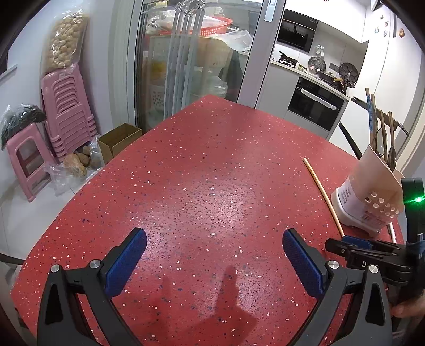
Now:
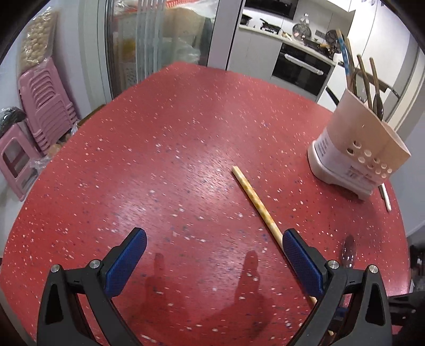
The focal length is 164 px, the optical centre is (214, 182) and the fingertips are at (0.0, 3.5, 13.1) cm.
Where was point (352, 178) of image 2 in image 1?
[366, 220]
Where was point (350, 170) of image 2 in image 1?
[366, 214]
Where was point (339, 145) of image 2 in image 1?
[359, 194]
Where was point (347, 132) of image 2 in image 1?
[367, 184]
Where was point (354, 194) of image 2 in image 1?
[366, 233]
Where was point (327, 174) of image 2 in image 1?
[348, 218]
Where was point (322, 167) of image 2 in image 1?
[344, 212]
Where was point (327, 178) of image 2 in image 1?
[346, 221]
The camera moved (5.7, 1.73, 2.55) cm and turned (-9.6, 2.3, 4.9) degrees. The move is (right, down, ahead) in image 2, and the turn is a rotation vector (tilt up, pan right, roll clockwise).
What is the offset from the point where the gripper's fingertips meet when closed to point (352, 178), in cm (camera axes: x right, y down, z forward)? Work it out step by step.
Match in image 1: (366, 220)
Lens distortion: too large to triangulate
Estimated depth ~ 18.3 cm
Right of the camera ~ 21.0 cm
Down from the camera ~ -0.6 cm
From the fingertips = (right, down, depth) - fingertips = (21.0, -0.6, 18.3) - (0.0, 3.5, 13.1) = (21.0, -4.1, 5.2) cm
Between the fingers? no
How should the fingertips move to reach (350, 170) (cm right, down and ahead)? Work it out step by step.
Match in image 1: (366, 214)
Lens distortion: too large to triangulate
Estimated depth ~ 17.5 cm
Right of the camera ~ 19.6 cm
Down from the camera ~ -1.7 cm
From the fingertips = (right, down, depth) - fingertips = (19.6, -1.7, 17.5) - (0.0, 3.5, 13.1) = (19.6, -5.2, 4.4) cm
Between the fingers? no
